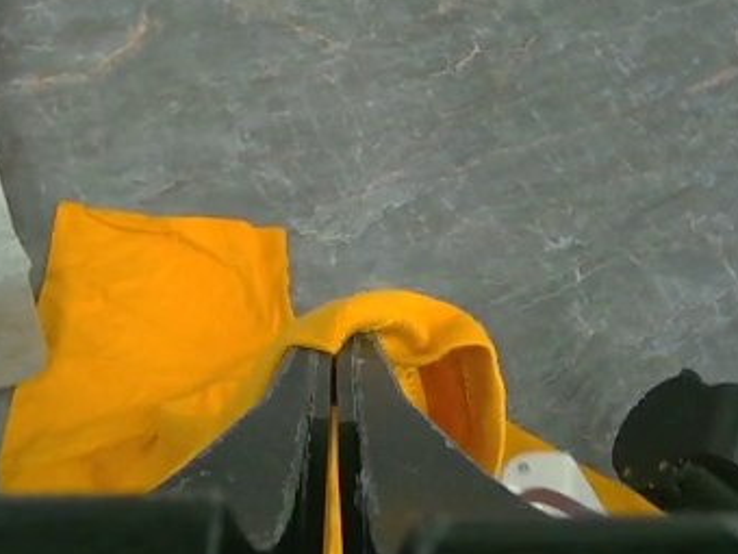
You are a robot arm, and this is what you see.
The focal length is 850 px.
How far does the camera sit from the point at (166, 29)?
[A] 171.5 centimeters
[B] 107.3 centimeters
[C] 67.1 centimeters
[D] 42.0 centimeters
C
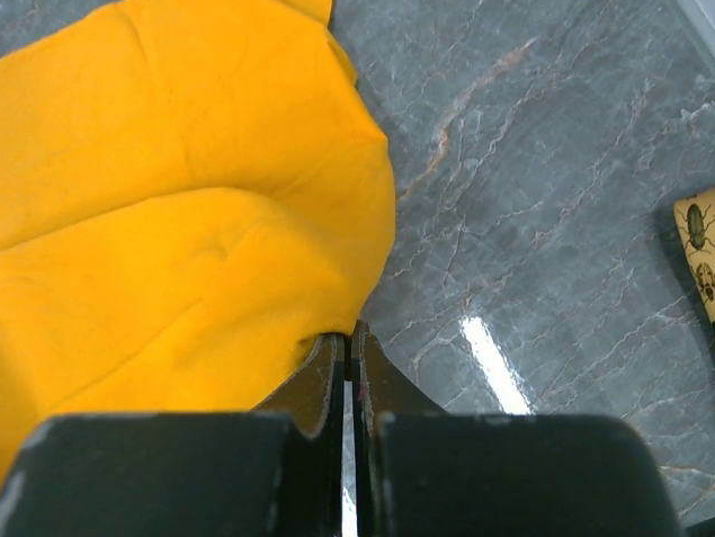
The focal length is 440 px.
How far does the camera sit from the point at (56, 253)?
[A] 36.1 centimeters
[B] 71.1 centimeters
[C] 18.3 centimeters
A
